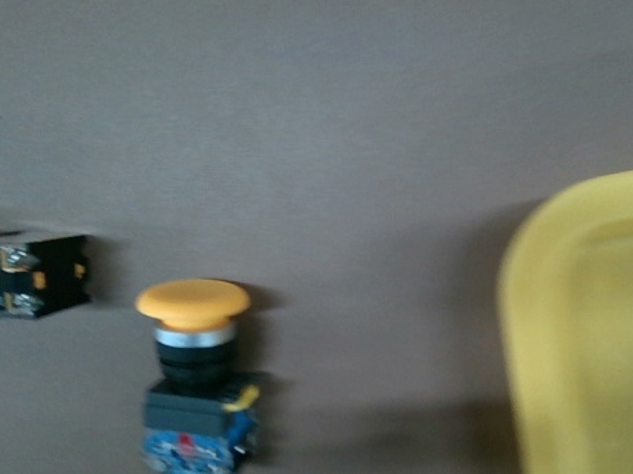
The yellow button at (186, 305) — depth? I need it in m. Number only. 0.192
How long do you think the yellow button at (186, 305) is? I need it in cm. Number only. 4.0
